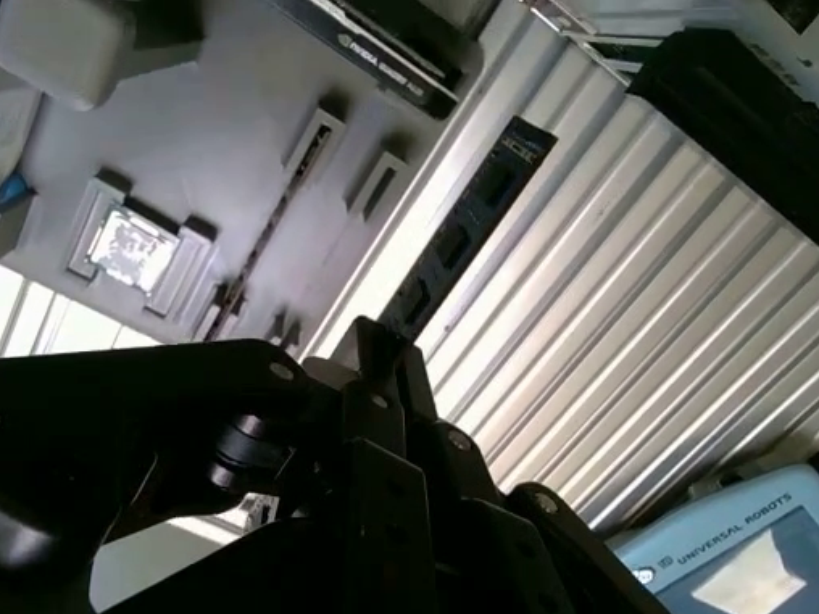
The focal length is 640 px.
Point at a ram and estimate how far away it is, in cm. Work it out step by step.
Pixel: (479, 215)
Edges: (397, 329), (535, 127)
Size in the image = sqrt((535 - 397)^2 + (329 - 127)^2) = 245 px
Physical size: about 5.4 cm
Depth = focal length * physical size / size in the image = 640 * 5.4 / 245 = 14.1 cm
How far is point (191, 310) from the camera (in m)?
0.350
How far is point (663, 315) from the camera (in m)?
0.369
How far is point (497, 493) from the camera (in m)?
0.112
